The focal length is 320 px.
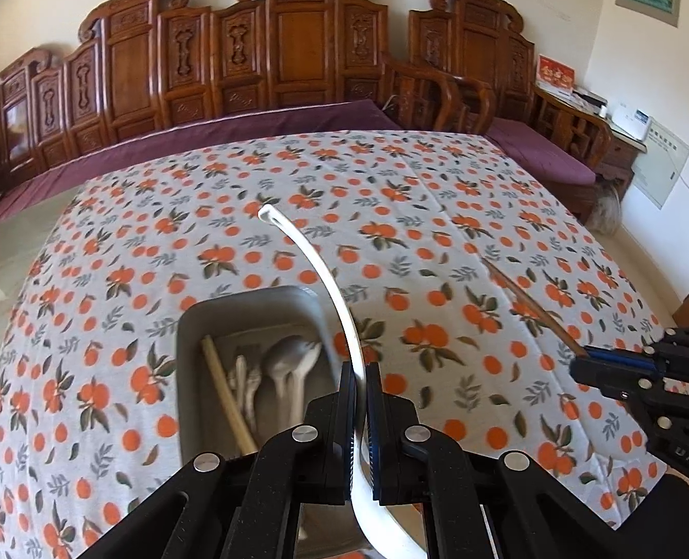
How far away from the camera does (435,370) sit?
0.274 metres

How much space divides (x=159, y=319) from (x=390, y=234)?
0.296 meters

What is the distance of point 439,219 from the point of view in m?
0.437

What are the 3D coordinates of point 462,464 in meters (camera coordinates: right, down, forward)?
(0.028, 0.044, 0.063)

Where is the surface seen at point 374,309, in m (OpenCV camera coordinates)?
(0.030, 0.030, 0.322)

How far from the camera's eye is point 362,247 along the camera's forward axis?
38.4 centimetres

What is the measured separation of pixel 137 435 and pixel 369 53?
1.380 m

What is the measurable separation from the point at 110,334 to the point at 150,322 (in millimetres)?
57

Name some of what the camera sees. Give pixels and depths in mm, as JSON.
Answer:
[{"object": "carved wooden bench", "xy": [279, 46], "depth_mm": 969}]

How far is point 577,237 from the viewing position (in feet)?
1.459

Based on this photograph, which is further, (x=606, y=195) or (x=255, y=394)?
(x=606, y=195)

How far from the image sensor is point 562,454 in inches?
8.24

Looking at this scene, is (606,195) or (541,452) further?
(606,195)

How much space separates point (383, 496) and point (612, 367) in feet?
0.478

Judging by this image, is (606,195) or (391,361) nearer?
(391,361)

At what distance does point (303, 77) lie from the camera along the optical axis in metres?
1.064

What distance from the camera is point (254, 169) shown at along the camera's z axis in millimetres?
515

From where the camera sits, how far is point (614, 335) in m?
0.303
